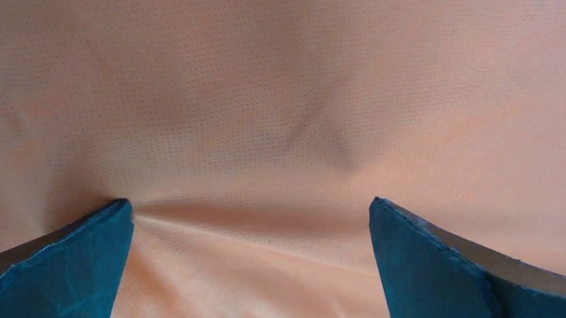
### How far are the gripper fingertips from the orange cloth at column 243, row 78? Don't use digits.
Two inches

